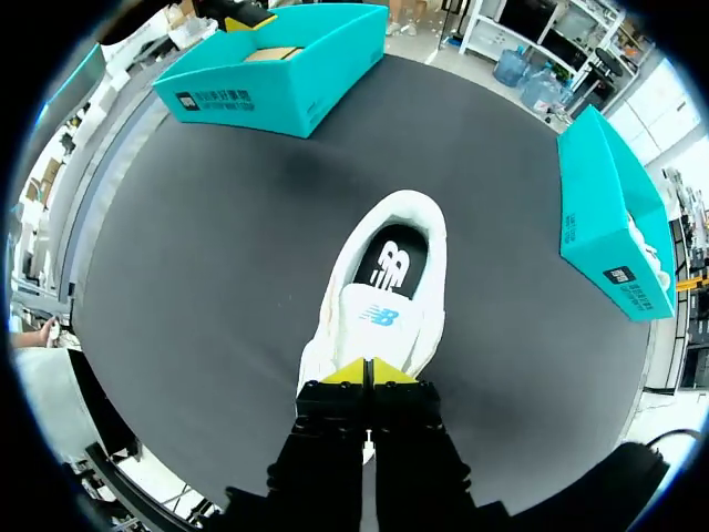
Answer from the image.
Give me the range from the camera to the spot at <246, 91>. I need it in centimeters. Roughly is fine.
~21cm.

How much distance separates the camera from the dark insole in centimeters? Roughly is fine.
~26cm.

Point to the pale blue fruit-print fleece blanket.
Not visible.

